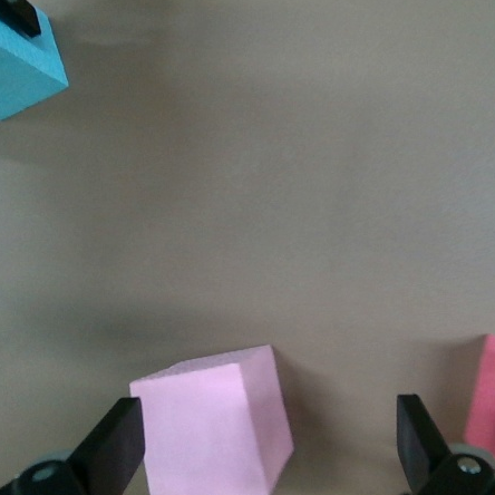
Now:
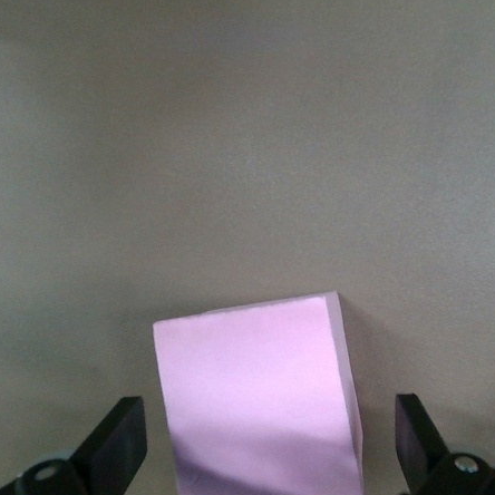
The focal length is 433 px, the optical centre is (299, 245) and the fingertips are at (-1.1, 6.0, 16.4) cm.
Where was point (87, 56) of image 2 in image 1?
[86, 173]
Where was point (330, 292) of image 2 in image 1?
[265, 345]
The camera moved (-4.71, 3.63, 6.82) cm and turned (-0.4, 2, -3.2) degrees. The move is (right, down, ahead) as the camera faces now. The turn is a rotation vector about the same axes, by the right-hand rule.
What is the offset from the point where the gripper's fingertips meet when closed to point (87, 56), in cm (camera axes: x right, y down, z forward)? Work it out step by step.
Same point in image 1: (86, 173)
Lens distortion: small
Corrected for the turn = (86, 173) rotated by (0.4, -2, 3.2) degrees = (71, 156)
Shift in y = 156 − 56 = 100 px
Pixels from centre = 156 − 245 = -89 px
Depth = (focal length × move down − pixels from centre × move ahead) / shift = (433 × 3.63 − (-89) × 6.82) / 100 = (1571.79 − (-606.98)) / 100 = 2178.77 / 100 = 21.8 cm
Right of the camera ≈ -10.8 cm
Down from the camera ≈ -9.7 cm
Offset = (right, down, depth) − fingertips = (-10.8, -9.7, 21.8) − (-1.1, 6.0, 16.4) = (-9.7, -15.7, 5.4) cm
Between the fingers? no
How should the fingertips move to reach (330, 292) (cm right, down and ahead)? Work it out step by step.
Same point in image 1: (265, 345)
Lens distortion: small
Corrected for the turn = (265, 345) rotated by (0.4, -2, 3.2) degrees = (244, 340)
Shift in x = 244 − 330 = -86 px
Pixels from centre = 244 − 299 = -55 px
Depth = (focal length × move right − pixels from centre × move ahead) / shift = (433 × (-4.71) − (-55) × 6.82) / (-86) = (-2039.43 − (-375.1)) / (-86) = -1664.33 / (-86) = 19.4 cm
Right of the camera = (x − centre x) × depth / focal length = (330 − 299) × 19.4 / 433 = 1.4 cm
Down from the camera = (y − centre y) × depth / focal length = (292 − 245) × 19.4 / 433 = 2.1 cm
Offset = (right, down, depth) − fingertips = (1.4, 2.1, 19.4) − (-1.1, 6.0, 16.4) = (2.5, -3.9, 3.0) cm
Between the fingers? no
